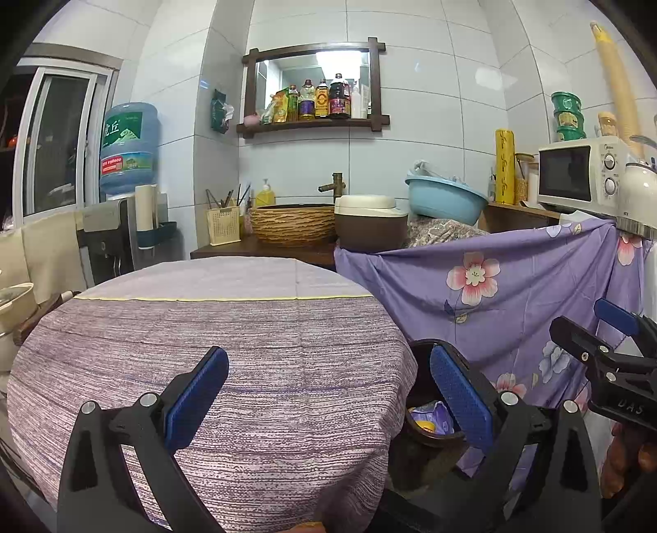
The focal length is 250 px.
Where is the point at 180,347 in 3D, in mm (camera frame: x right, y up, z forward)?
(-213, -104, 305)

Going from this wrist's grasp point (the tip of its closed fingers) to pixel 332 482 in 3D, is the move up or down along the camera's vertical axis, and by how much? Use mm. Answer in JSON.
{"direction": "down", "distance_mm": 129}

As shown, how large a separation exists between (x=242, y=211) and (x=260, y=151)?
1.118ft

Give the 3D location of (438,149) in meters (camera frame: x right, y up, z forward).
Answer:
(0.544, 0.626, 1.066)

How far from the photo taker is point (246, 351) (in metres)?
0.316

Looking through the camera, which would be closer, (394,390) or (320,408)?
(320,408)

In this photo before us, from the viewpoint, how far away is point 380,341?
34.8cm

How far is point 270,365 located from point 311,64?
4.702 feet

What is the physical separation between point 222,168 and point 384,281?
0.915 meters

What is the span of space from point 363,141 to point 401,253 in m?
0.694

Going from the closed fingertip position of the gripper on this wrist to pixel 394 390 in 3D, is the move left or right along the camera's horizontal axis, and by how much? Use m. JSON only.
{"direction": "right", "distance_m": 0.073}

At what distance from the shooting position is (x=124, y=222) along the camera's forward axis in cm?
67.0

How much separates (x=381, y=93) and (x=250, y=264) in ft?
3.463

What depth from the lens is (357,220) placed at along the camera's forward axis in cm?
76.0

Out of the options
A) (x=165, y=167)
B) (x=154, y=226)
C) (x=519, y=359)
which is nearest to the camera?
(x=519, y=359)

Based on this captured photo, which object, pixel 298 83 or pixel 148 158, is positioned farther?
pixel 298 83

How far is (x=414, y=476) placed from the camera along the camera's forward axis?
0.413 metres

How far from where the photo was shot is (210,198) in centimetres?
98.4

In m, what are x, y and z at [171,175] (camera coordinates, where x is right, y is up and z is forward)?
(-0.676, 0.426, 0.863)

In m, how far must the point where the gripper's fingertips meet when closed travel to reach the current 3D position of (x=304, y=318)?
0.285

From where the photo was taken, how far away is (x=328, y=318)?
0.411m

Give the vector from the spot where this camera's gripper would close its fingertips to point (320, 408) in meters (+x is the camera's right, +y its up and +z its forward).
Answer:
(-0.009, -0.099, 0.097)

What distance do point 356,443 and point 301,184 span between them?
1.200 metres

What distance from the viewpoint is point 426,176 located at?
80.5 cm

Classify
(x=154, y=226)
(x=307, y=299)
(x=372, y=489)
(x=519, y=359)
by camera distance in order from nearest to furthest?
1. (x=372, y=489)
2. (x=307, y=299)
3. (x=519, y=359)
4. (x=154, y=226)

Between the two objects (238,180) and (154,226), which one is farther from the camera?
(238,180)

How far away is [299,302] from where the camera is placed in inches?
18.56
